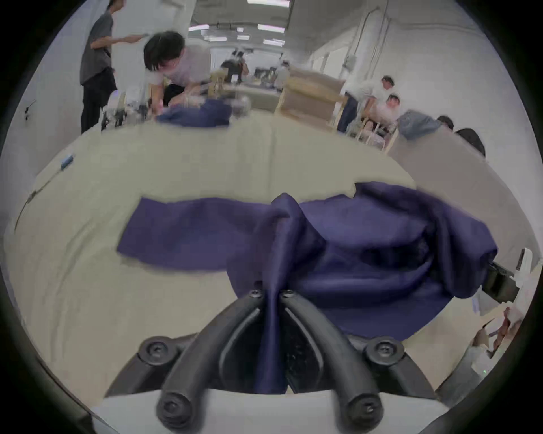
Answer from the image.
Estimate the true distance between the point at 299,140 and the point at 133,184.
A string stretched from the point at 299,140 to the point at 133,184 would measure 0.532 meters.

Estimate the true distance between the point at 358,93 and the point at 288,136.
A string stretched from the point at 358,93 to the point at 288,136 would measure 2.543 meters.

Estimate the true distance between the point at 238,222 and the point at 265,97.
A string stretched from the point at 238,222 to the point at 265,97 would measure 1.847 meters.

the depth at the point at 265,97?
The picture puts the point at 265,97 at a depth of 1.475 meters.

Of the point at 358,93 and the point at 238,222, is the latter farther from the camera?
No.

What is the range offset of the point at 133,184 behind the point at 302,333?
The depth gap between the point at 302,333 and the farther point at 133,184 is 0.181 meters.

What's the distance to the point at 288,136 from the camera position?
Measured from the camera, the point at 288,136 is 0.545 meters away.

